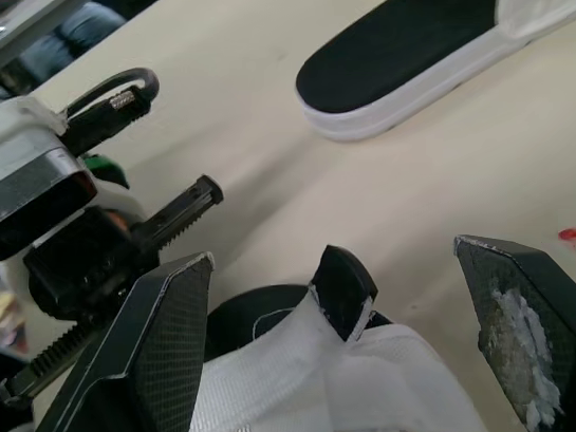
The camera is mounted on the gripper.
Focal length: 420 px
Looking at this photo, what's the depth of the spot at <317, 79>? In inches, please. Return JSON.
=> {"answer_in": 10.4}
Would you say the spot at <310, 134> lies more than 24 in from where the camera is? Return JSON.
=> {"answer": false}
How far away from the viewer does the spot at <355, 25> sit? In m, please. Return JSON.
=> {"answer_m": 0.281}
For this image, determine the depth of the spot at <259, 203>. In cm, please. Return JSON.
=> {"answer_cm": 24.2}
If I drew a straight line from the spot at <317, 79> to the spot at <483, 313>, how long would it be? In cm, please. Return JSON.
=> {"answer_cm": 20.7}
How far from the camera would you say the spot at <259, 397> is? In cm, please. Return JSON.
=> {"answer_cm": 13.0}
